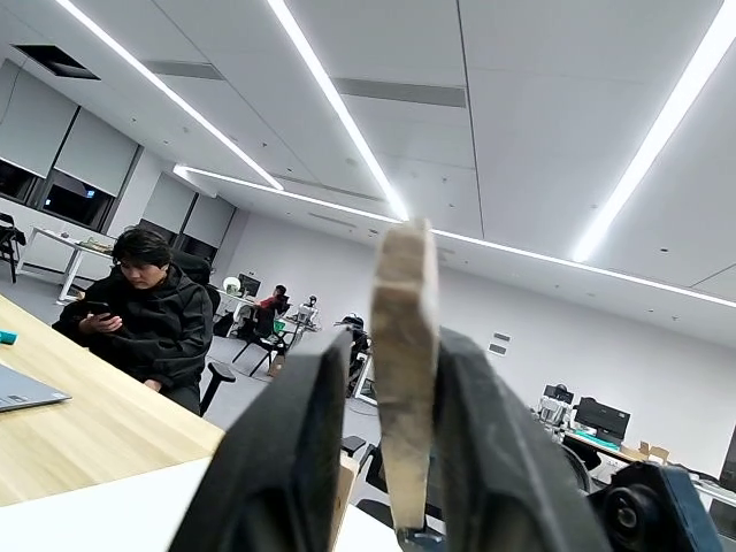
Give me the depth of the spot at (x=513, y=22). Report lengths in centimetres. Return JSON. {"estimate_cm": 162.8}
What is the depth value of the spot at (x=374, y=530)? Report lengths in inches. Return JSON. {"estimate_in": 23.4}
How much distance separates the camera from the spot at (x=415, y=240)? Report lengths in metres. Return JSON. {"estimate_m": 0.077}
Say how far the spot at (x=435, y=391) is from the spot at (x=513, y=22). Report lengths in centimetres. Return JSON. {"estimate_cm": 213.7}
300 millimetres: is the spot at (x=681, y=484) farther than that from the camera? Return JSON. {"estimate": false}
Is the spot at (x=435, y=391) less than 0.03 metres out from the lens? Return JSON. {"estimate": false}
